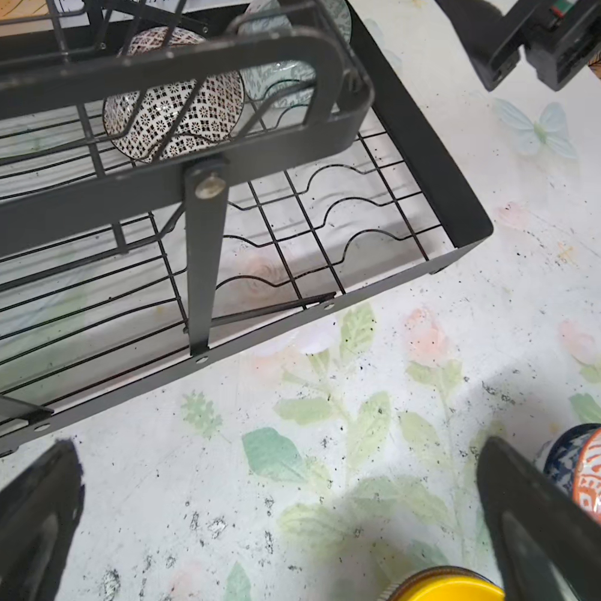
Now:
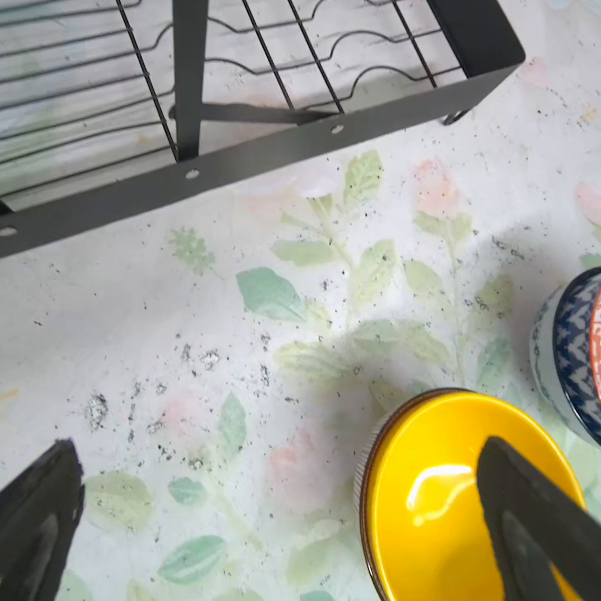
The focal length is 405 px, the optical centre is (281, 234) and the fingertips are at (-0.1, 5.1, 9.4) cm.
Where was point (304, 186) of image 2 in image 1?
[303, 343]
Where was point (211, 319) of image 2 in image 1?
[218, 484]
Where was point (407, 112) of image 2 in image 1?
[396, 280]
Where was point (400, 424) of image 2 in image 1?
[404, 600]
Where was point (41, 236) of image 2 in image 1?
[70, 421]
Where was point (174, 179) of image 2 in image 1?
[187, 366]
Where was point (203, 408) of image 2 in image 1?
[210, 580]
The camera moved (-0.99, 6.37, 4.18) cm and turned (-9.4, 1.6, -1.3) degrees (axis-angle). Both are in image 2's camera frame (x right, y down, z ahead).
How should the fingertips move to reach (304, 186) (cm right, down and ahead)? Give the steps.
In image 1: (303, 343)
Lens distortion: small, but non-square pixels can throw off triangulation
Estimated depth ~ 30.7 cm
Right of the camera ~ 1.7 cm
Down from the camera ~ -3.4 cm
From the fingertips = (right, down, depth) - fingertips = (1.7, -3.4, 30.7) - (-0.1, 5.1, 9.4) = (1.8, -8.5, 21.3) cm
Between the fingers? no
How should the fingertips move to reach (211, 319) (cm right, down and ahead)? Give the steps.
In image 1: (218, 484)
Lens distortion: small, but non-square pixels can throw off triangulation
Estimated depth ~ 26.6 cm
Right of the camera ~ -4.6 cm
Down from the camera ~ 5.2 cm
From the fingertips = (right, down, depth) - fingertips = (-4.6, 5.2, 26.6) - (-0.1, 5.1, 9.4) = (-4.5, 0.1, 17.2) cm
Between the fingers? no
